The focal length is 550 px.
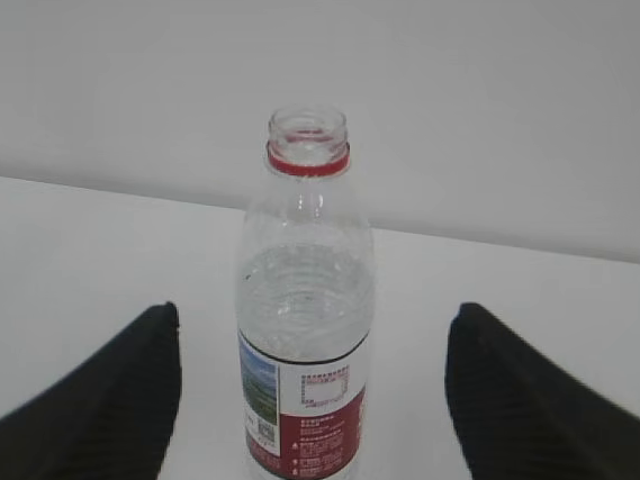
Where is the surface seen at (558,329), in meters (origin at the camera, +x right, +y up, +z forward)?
(0.180, -0.067, 0.425)

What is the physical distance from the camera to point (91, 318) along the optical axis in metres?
0.420

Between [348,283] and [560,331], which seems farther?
[560,331]

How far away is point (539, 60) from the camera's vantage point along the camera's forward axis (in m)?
0.422

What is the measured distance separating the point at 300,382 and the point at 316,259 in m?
0.058

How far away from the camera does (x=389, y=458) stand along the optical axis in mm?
338

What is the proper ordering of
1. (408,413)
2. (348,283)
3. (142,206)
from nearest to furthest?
(348,283), (408,413), (142,206)

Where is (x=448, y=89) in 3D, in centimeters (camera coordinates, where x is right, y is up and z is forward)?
(10.5, 12.4, 44.9)

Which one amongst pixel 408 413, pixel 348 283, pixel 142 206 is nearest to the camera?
pixel 348 283

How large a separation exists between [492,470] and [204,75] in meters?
0.449

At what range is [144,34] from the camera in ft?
1.542

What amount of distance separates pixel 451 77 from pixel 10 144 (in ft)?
1.474

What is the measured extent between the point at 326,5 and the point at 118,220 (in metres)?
0.273

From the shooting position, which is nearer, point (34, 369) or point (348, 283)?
point (348, 283)

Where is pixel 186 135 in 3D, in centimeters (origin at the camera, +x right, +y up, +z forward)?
(-12.9, 10.1, 52.7)

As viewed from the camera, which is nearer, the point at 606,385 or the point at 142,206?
the point at 606,385

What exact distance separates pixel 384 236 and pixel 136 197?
0.817 ft

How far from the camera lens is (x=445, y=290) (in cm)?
45.7

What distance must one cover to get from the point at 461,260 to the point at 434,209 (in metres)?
0.060

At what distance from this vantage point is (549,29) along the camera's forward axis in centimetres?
40.6

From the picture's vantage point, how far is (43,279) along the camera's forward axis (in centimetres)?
45.2

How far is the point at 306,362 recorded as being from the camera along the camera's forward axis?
0.235 metres

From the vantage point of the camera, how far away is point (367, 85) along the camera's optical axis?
460 mm
